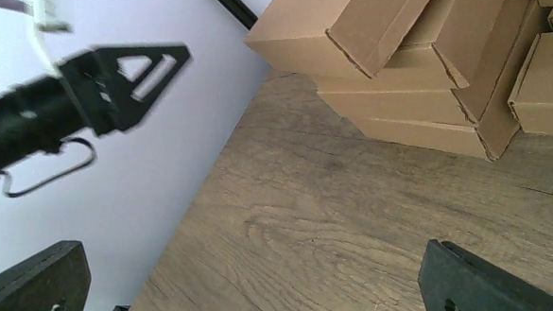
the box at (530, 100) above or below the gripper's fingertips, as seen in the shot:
above
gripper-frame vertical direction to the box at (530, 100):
down
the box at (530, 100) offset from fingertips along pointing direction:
11 inches
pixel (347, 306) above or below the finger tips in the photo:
below
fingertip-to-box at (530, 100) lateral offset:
right by 11 inches
